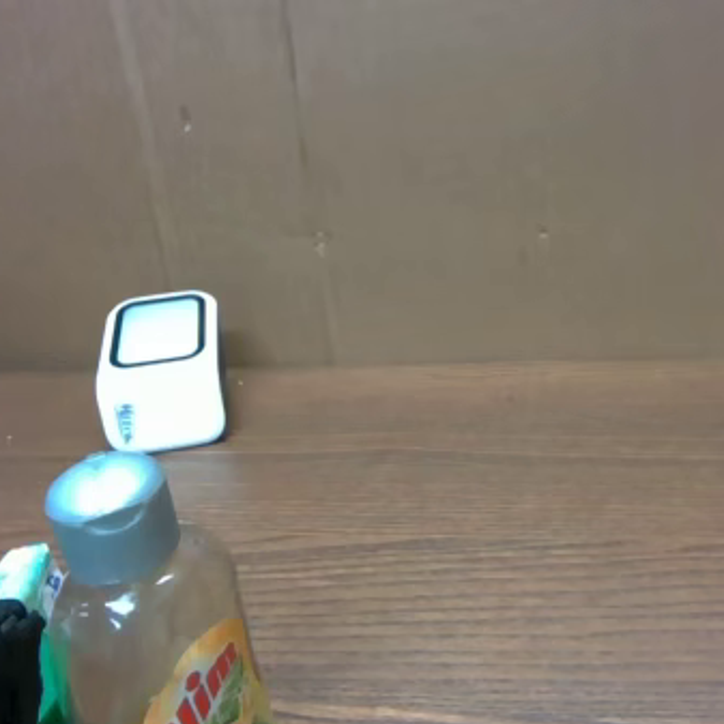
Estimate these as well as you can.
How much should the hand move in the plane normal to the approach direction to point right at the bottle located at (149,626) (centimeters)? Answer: Left 7.1 cm and down 6.7 cm.
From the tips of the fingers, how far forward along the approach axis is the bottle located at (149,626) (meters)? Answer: About 0.072 m.
